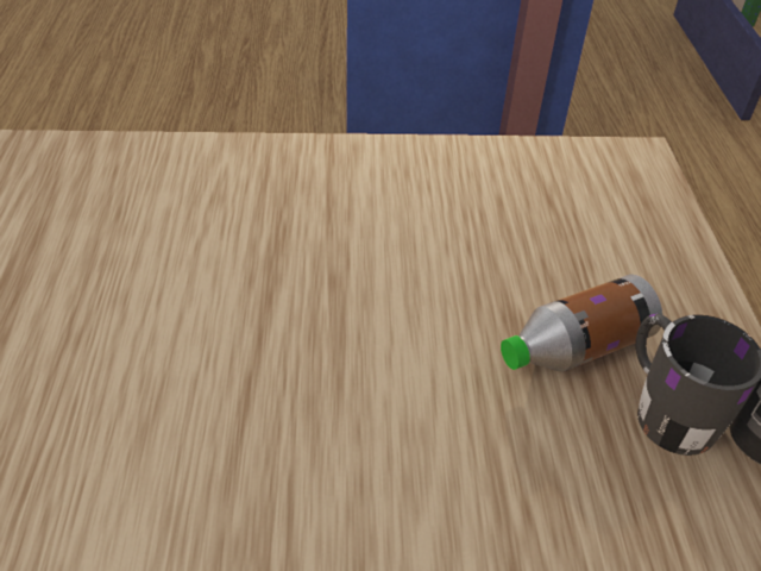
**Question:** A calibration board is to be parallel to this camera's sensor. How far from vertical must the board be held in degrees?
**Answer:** 45

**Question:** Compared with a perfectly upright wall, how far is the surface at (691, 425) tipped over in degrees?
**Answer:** 3

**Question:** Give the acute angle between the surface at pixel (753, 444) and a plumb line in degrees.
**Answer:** 0

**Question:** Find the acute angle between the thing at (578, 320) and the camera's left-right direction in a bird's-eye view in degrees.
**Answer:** 26

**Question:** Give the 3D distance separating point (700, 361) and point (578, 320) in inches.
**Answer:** 5

